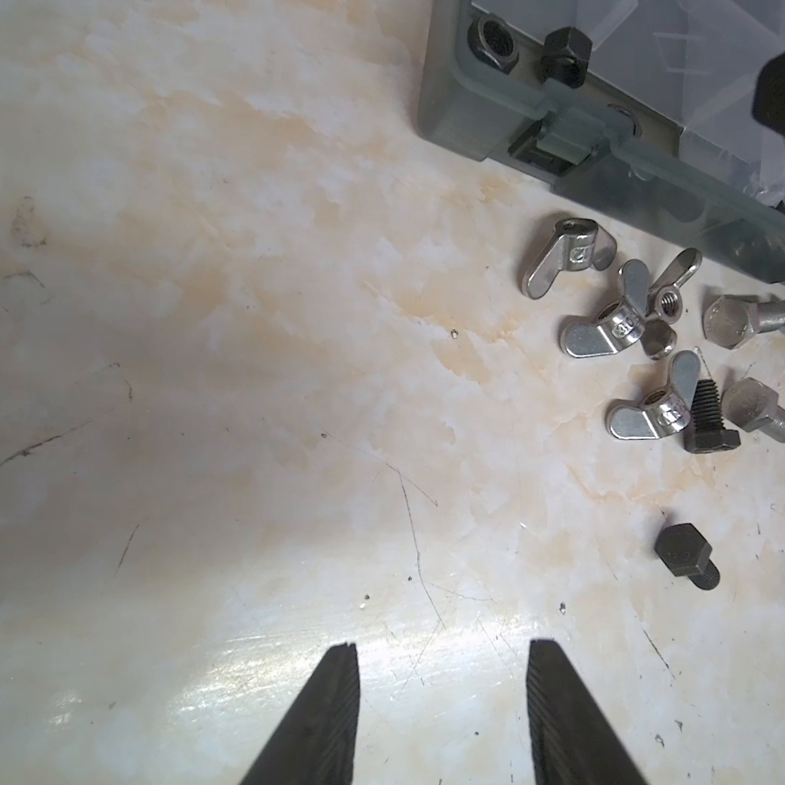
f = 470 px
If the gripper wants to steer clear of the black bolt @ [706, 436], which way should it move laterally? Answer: Left.
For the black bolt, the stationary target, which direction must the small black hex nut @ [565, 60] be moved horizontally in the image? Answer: Right.
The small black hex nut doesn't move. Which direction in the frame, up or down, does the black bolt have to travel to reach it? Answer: Up.
